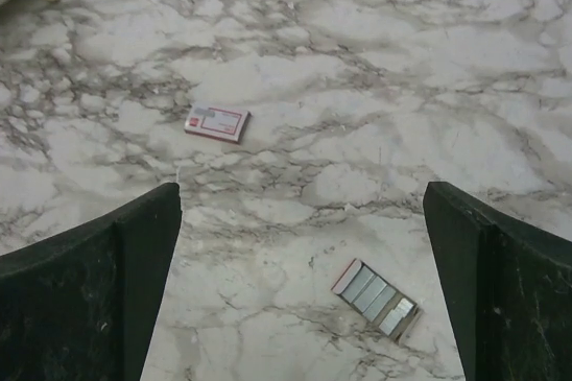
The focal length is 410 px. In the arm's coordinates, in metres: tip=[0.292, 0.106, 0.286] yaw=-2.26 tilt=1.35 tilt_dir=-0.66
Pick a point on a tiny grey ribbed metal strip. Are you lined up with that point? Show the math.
Tiny grey ribbed metal strip: pixel (377, 299)
Where the gripper would land if it went straight down: (345, 284)
Gap right in the image ≈ 0.029 m
Gap up in the image ≈ -0.013 m
Image right, in the arm's axes = (cos(yaw), sin(yaw)) = (cos(-2.26), sin(-2.26)) = (-0.636, -0.772)
Image up, in the arm's axes = (-sin(yaw), cos(yaw)) = (0.772, -0.636)
Move = gap right · image right + gap up · image up = 0.029 · (-0.636, -0.772) + (-0.013) · (0.772, -0.636) = (-0.028, -0.014) m
Goal = tip + move = (0.292, 0.106) + (-0.028, -0.014) = (0.264, 0.092) m
Distance to move = √((-0.028)² + (-0.014)²) = 0.031 m
Lined up (within 0.02 m)? 0.031 ≥ 0.02, so no
